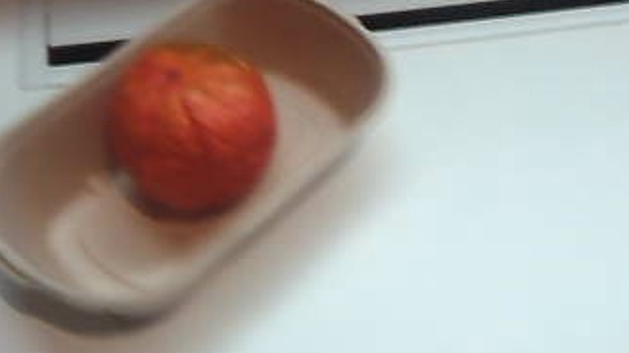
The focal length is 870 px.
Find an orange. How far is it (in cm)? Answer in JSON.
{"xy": [192, 127], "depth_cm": 35.2}
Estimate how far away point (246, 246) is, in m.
0.396
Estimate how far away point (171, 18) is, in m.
0.402
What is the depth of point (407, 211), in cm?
41.3
